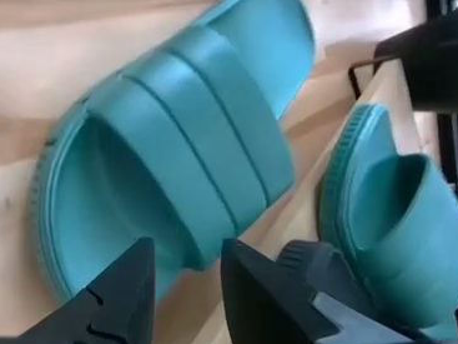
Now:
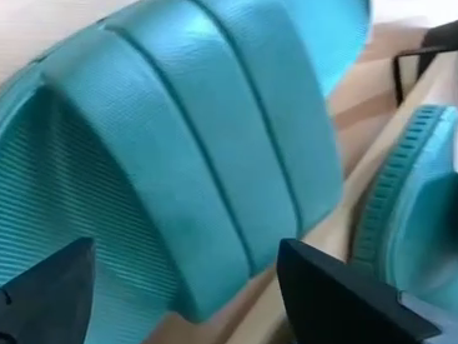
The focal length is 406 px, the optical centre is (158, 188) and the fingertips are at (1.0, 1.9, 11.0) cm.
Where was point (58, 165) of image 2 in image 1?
[103, 166]
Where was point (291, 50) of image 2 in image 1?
[245, 84]
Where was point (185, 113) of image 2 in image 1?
[181, 128]
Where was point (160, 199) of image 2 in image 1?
[171, 187]
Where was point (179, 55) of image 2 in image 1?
[172, 92]
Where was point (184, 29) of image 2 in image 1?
[173, 74]
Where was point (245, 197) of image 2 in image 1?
[226, 181]
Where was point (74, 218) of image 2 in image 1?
[117, 201]
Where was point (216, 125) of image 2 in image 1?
[202, 134]
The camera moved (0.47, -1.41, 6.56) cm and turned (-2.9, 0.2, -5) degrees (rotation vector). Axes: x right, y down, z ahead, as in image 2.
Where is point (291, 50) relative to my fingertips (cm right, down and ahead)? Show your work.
Match in image 1: (245, 84)
Lens distortion: small
With the camera's turn undone = (245, 84) rotated by (2.9, -0.2, 5) degrees = (254, 70)
Shift in x = 254 - 291 = -37 px
Pixels from centre = 254 - 158 = 96 px
Depth = (focal length · move right - pixels from centre · move ahead) / shift = (406 · 0.47 - 96 · 6.56) / (-37) = (190.82 - 629.76) / (-37) = -438.94 / (-37) = 11.9 cm
Right of the camera = (x - centre x) · depth / focal length = (291 - 158) · 11.9 / 406 = 3.9 cm
Down from the camera = (y - centre y) · depth / focal length = (50 - 188) · 11.9 / 406 = -4.0 cm
From the fingertips = (right, down, depth) - fingertips = (3.9, -4.0, 11.9) - (1.0, 1.9, 11.0) = (2.9, -5.9, 0.9) cm
Between the fingers? no
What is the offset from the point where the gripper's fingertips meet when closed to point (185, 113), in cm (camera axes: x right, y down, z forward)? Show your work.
Match in image 1: (181, 128)
Lens distortion: small
With the camera's turn undone = (181, 128) rotated by (2.9, -0.2, 5) degrees = (186, 109)
Shift in y = 109 - 113 = -4 px, too small to triangulate
Depth by eye ≈ 11.6 cm
Right of the camera = (x - centre x) · depth / focal length = (185 - 158) · 11.6 / 406 = 0.8 cm
Down from the camera = (y - centre y) · depth / focal length = (113 - 188) · 11.6 / 406 = -2.1 cm
From the fingertips = (right, down, depth) - fingertips = (0.8, -2.1, 11.6) - (1.0, 1.9, 11.0) = (-0.2, -4.0, 0.6) cm
Between the fingers? no
